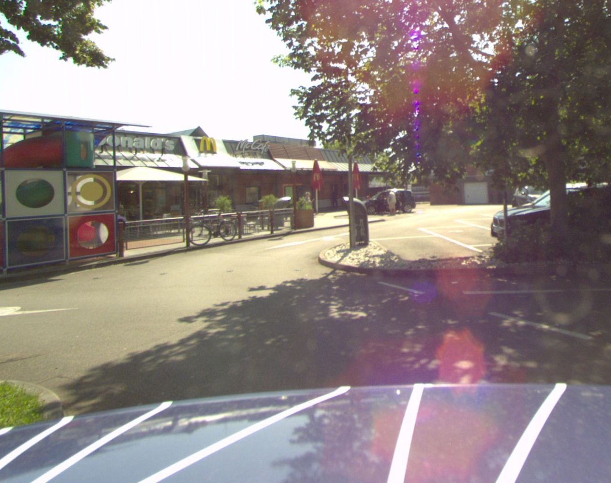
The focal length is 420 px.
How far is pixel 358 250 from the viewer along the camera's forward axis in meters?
12.3

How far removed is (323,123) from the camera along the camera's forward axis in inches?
375

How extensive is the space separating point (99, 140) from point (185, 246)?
4804 millimetres

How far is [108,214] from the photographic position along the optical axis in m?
14.3

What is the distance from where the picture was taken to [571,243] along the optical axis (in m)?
7.86

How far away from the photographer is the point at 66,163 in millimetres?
13298

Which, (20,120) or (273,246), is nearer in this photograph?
(20,120)

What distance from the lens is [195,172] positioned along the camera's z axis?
25.8 m

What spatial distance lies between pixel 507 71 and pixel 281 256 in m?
8.17

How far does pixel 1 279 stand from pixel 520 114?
44.8 feet

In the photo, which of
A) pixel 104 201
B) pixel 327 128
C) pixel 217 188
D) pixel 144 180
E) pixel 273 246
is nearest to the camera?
pixel 327 128

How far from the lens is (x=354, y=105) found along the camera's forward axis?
388 inches

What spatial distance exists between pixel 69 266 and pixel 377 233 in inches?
381

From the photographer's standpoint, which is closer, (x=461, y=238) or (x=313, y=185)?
(x=461, y=238)

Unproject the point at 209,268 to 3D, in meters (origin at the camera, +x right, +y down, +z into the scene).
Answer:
(-2.23, 0.61, 12.04)

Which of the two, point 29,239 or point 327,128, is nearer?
point 327,128

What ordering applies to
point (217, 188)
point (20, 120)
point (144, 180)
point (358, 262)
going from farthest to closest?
1. point (217, 188)
2. point (144, 180)
3. point (20, 120)
4. point (358, 262)

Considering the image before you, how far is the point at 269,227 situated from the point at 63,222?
6.63 meters

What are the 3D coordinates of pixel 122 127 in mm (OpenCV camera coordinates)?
(-5138, -3450, 13913)

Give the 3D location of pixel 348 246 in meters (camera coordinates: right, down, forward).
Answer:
(1.44, 0.16, 13.32)

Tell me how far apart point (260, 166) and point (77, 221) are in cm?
1678

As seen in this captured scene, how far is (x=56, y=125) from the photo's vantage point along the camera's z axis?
571 inches

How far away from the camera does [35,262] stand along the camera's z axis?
42.5ft
